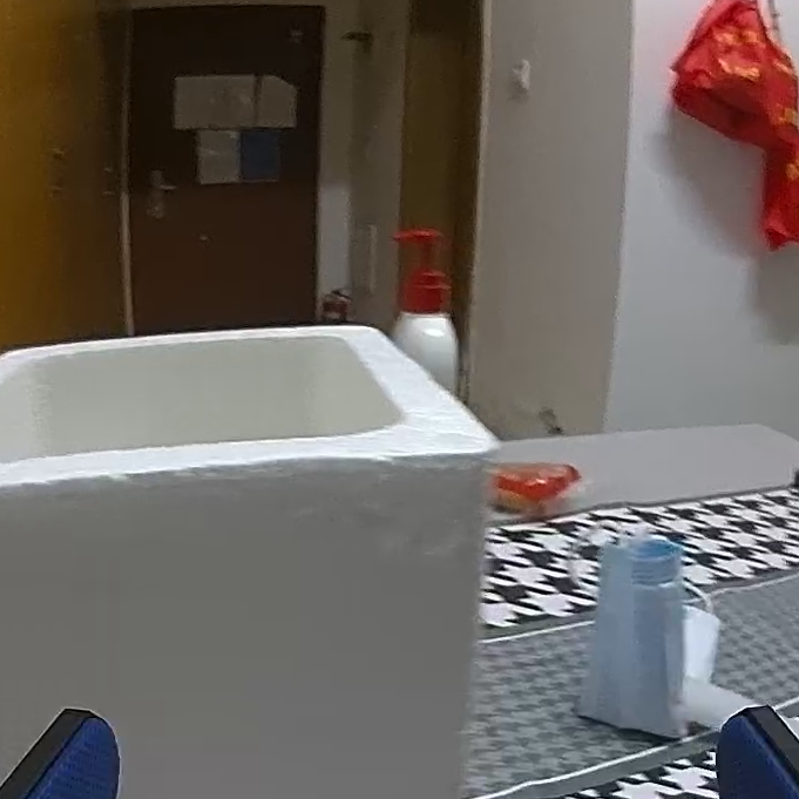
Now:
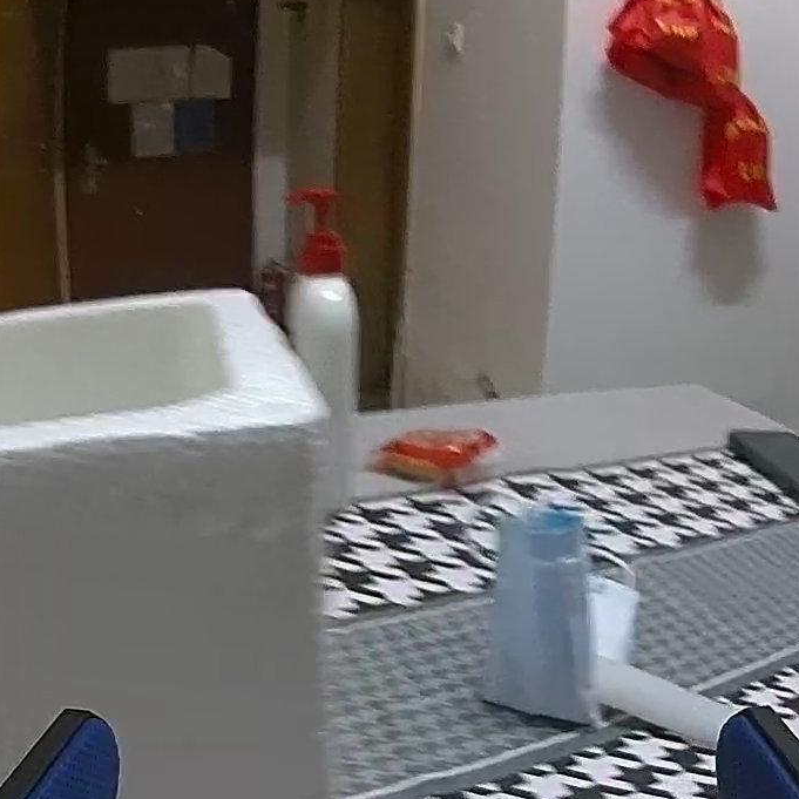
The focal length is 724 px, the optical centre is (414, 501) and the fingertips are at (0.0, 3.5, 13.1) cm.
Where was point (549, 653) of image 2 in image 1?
[645, 672]
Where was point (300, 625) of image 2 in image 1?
[459, 636]
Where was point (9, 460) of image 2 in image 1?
[216, 474]
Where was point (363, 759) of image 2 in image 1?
[472, 766]
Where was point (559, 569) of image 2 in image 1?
[658, 594]
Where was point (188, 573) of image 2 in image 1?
[368, 583]
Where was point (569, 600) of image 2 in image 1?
[667, 623]
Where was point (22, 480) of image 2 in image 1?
[231, 493]
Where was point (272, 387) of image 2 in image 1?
[443, 420]
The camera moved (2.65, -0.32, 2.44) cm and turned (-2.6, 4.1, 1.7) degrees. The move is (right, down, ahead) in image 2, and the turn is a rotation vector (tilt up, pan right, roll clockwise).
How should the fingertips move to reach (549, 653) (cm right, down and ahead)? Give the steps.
In image 1: (645, 672)
Lens distortion: too large to triangulate
Depth ≈ 28.5 cm
Right of the camera = (x − centre x) × depth ÷ focal length = (549 − 414) × 28.5 ÷ 724 = 5.3 cm
Down from the camera = (y − centre y) × depth ÷ focal length = (653 − 501) × 28.5 ÷ 724 = 6.0 cm
Offset = (right, down, depth) − fingertips = (5.3, 6.0, 28.5) − (0.0, 3.5, 13.1) = (5.3, 2.5, 15.4) cm
Between the fingers? no
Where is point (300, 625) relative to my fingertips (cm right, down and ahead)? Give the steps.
In image 1: (459, 636)
Lens distortion: small
With the camera's turn undone = (459, 636) rotated by (2.6, -4.1, -1.7) degrees = (410, 601)
Parallax in x = 410 − 300 = 110 px
Pixels from centre = 410 − 414 = -4 px
Depth = (focal length × move right − pixels from centre × move ahead) ÷ parallax = (724 × 2.65 − (-4) × 2.44) ÷ 110 = (1918.6 − (-9.76)) ÷ 110 = 1928.36 ÷ 110 = 17.5 cm
Right of the camera = (x − centre x) × depth ÷ focal length = (300 − 414) × 17.5 ÷ 724 = -2.8 cm
Down from the camera = (y − centre y) × depth ÷ focal length = (625 − 501) × 17.5 ÷ 724 = 3.0 cm
Offset = (right, down, depth) − fingertips = (-2.8, 3.0, 17.5) − (0.0, 3.5, 13.1) = (-2.8, -0.5, 4.4) cm
Between the fingers? no
